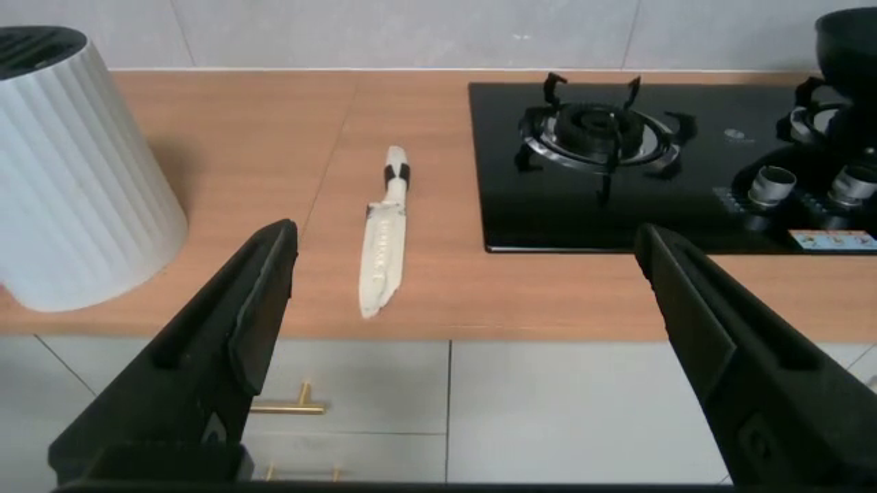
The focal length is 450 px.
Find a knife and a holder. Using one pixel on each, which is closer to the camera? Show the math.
Knife: at (384, 247), depth ≈ 43.5 cm
Holder: at (76, 171), depth ≈ 34.8 cm
Comparison: 34.8 < 43.5
Answer: holder
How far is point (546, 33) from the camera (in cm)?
76.9
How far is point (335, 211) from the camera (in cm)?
49.4
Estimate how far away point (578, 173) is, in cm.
54.3
